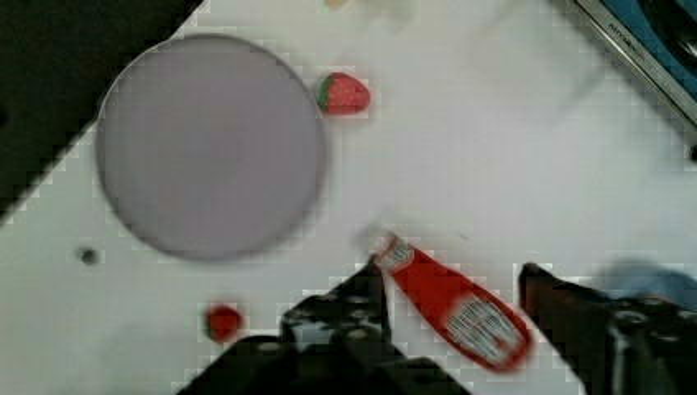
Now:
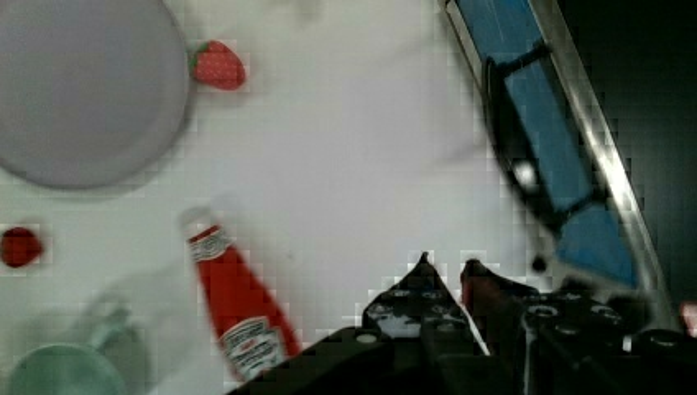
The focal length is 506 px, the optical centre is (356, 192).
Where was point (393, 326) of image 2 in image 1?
on the gripper
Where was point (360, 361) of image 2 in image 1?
on the gripper
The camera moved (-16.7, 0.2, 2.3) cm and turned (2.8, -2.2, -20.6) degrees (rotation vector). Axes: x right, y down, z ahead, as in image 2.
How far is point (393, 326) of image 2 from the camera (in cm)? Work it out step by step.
Same point in image 1: it moves with the camera, so can't triangulate
Estimated depth ≈ 11.7 cm
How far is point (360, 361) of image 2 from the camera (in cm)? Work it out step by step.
Same point in image 1: it moves with the camera, so can't triangulate
Estimated depth ≈ 10.1 cm
